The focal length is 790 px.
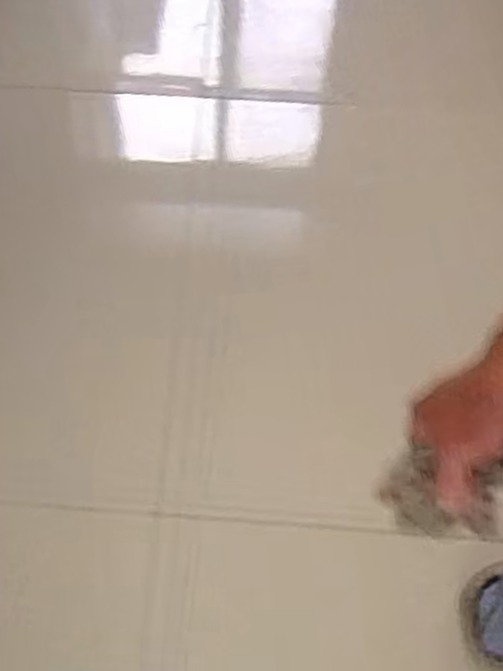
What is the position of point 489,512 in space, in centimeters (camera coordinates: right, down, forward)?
(18.4, 13.8, 63.8)

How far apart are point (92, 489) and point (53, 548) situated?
4.03 inches

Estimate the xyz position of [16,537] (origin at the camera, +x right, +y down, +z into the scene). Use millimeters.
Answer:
(-291, 251, 967)

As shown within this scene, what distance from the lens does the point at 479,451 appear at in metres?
0.58

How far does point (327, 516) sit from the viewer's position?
3.436ft

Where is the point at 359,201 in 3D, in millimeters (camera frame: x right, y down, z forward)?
(266, -331, 1988)

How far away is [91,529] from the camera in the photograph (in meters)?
0.99

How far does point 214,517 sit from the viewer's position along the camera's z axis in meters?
1.01

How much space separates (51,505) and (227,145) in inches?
58.91

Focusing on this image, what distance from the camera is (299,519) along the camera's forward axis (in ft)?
3.40

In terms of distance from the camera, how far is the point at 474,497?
62.1cm

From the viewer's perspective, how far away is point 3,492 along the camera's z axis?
102.5 cm

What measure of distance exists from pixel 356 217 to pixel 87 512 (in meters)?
1.24

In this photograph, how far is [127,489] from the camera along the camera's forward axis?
1074mm

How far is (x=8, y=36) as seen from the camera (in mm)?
1600
